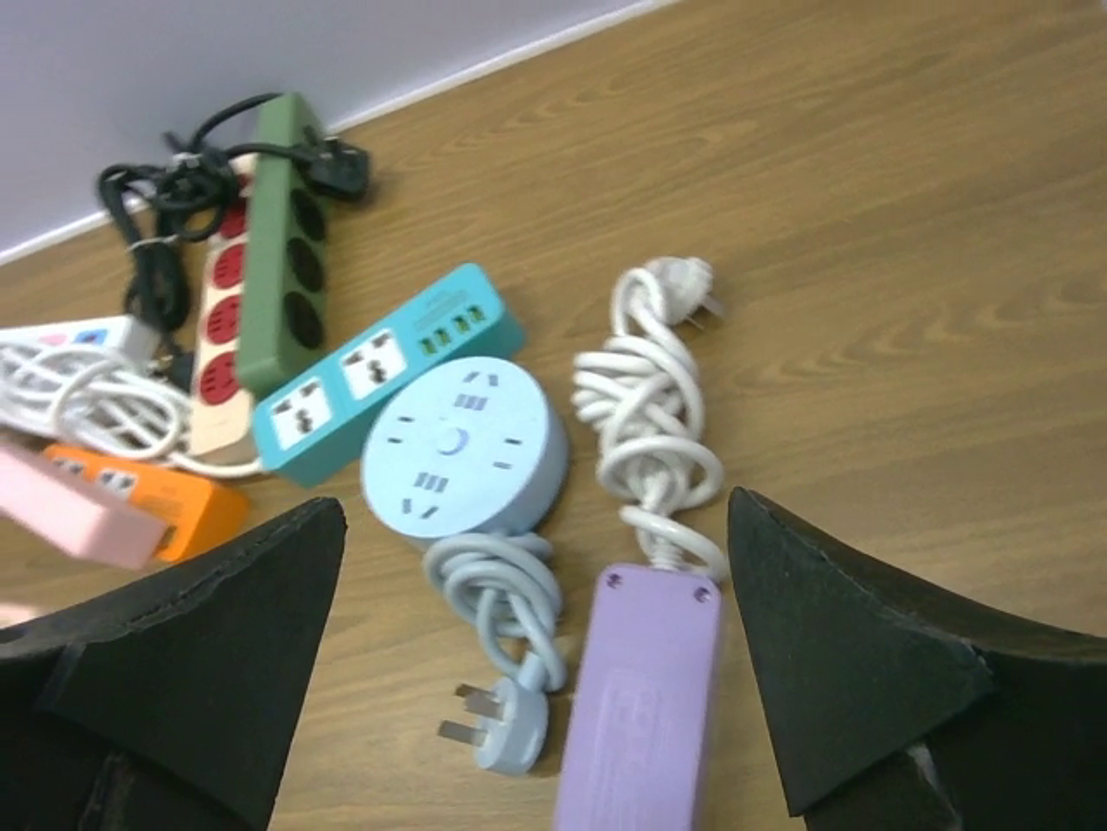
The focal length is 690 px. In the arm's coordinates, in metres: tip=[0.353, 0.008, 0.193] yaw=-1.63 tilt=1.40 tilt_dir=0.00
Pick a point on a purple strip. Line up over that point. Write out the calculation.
Purple strip: pixel (640, 712)
Going straight down, the gripper lands at: (668, 637)
Gap right in the picture ≈ -0.012 m
Gap up in the picture ≈ -0.026 m
Picture right, in the arm's axes = (cos(yaw), sin(yaw)) = (cos(-1.63), sin(-1.63)) = (-0.059, -0.998)
Picture up, in the arm's axes = (-sin(yaw), cos(yaw)) = (0.998, -0.059)
Move = gap right * picture right + gap up * picture up = -0.012 * (-0.059, -0.998) + (-0.026) * (0.998, -0.059) = (-0.025, 0.014) m
Goal = tip + move = (0.353, 0.008) + (-0.025, 0.014) = (0.328, 0.022) m
Distance to move = sqrt((-0.025)^2 + 0.014^2) = 0.029 m
Already lined up (within 0.02 m)? 0.029 >= 0.02, so no
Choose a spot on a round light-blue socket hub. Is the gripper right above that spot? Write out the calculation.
Round light-blue socket hub: pixel (464, 447)
Going straight down, the gripper lands at: (668, 637)
Gap right in the picture ≈ -0.086 m
Gap up in the picture ≈ 0.093 m
Picture right, in the arm's axes = (cos(yaw), sin(yaw)) = (cos(-1.63), sin(-1.63)) = (-0.059, -0.998)
Picture up, in the arm's axes = (-sin(yaw), cos(yaw)) = (0.998, -0.059)
Move = gap right * picture right + gap up * picture up = -0.086 * (-0.059, -0.998) + 0.093 * (0.998, -0.059) = (0.098, 0.080) m
Goal = tip + move = (0.353, 0.008) + (0.098, 0.080) = (0.451, 0.088) m
Distance to move = sqrt(0.098^2 + 0.080^2) = 0.127 m
Lined up (within 0.02 m)? 0.127 >= 0.02, so no
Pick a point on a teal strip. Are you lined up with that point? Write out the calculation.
Teal strip: pixel (384, 373)
Going straight down, the gripper lands at: (668, 637)
Gap right in the picture ≈ -0.138 m
Gap up in the picture ≈ 0.148 m
Picture right, in the arm's axes = (cos(yaw), sin(yaw)) = (cos(-1.63), sin(-1.63)) = (-0.059, -0.998)
Picture up, in the arm's axes = (-sin(yaw), cos(yaw)) = (0.998, -0.059)
Move = gap right * picture right + gap up * picture up = -0.138 * (-0.059, -0.998) + 0.148 * (0.998, -0.059) = (0.156, 0.129) m
Goal = tip + move = (0.353, 0.008) + (0.156, 0.129) = (0.509, 0.137) m
Distance to move = sqrt(0.156^2 + 0.129^2) = 0.202 m
Lined up (within 0.02 m)? 0.202 >= 0.02, so no
